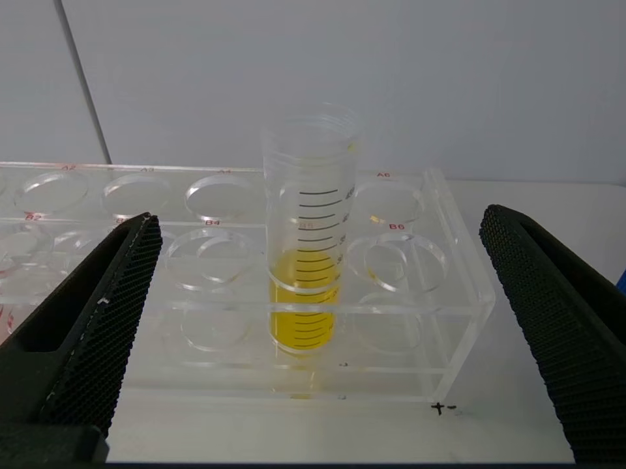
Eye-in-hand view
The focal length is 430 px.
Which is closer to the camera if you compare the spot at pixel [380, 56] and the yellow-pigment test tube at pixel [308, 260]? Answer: yellow-pigment test tube at pixel [308, 260]
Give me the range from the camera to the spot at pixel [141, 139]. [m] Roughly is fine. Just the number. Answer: 0.30
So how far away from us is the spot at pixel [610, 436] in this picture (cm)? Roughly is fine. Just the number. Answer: 8
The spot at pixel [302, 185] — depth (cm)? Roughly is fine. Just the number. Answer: 12
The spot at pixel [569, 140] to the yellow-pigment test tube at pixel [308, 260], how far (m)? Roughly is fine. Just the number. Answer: 0.26
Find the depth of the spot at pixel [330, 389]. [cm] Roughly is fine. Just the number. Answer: 19
